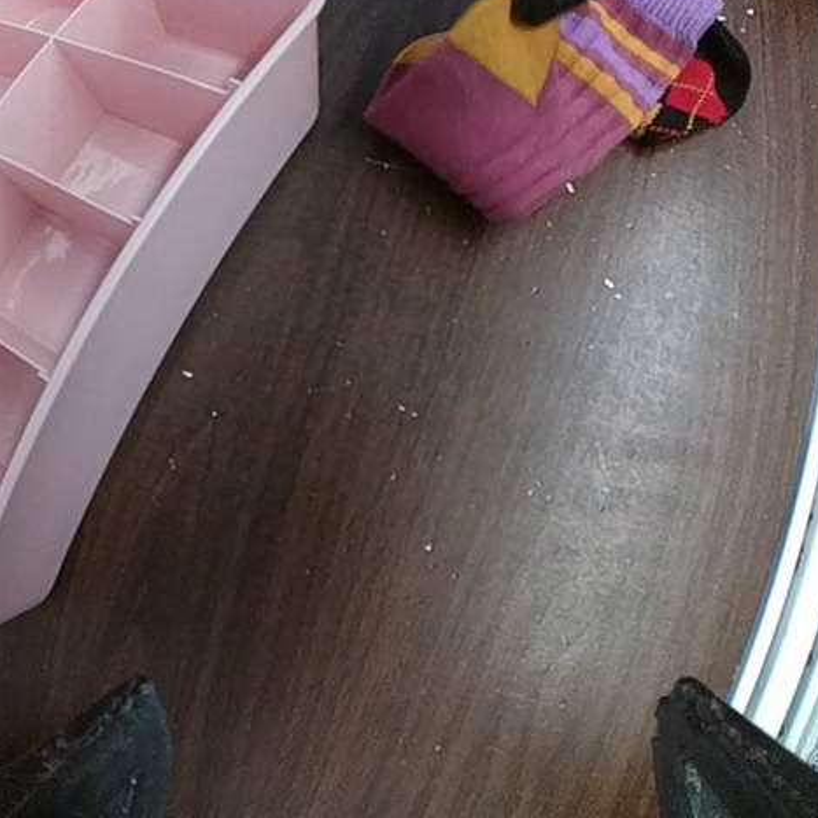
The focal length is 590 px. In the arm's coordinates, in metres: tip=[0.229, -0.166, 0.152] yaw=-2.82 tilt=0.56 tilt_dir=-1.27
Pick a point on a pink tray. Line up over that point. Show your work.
Pink tray: pixel (58, 148)
Where the gripper would land: (407, 589)
Offset right in the image ≈ -0.170 m
Offset up in the image ≈ 0.200 m
Image right, in the arm's axes = (cos(yaw), sin(yaw)) = (cos(-2.82), sin(-2.82)) = (-0.949, -0.316)
Image up, in the arm's axes = (-sin(yaw), cos(yaw)) = (0.316, -0.949)
Move = offset right × image right + offset up × image up = -0.170 × (-0.949, -0.316) + 0.200 × (0.316, -0.949) = (0.225, -0.136) m
Goal = tip + move = (0.229, -0.166) + (0.225, -0.136) = (0.454, -0.302) m
Length of the move = √(0.225² + (-0.136)²) = 0.263 m
Lined up already (within 0.02 m)? 0.263 ≥ 0.02, so no
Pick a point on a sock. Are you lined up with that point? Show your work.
Sock: pixel (708, 91)
Where the gripper would land: (407, 589)
Offset right in the image ≈ 0.161 m
Offset up in the image ≈ 0.245 m
Image right, in the arm's axes = (cos(yaw), sin(yaw)) = (cos(-2.82), sin(-2.82)) = (-0.949, -0.316)
Image up, in the arm's axes = (-sin(yaw), cos(yaw)) = (0.316, -0.949)
Move = offset right × image right + offset up × image up = 0.161 × (-0.949, -0.316) + 0.245 × (0.316, -0.949) = (-0.075, -0.283) m
Goal = tip + move = (0.229, -0.166) + (-0.075, -0.283) = (0.154, -0.449) m
Length of the move = √((-0.075)² + (-0.283)²) = 0.293 m
Lined up (within 0.02 m)? 0.293 ≥ 0.02, so no
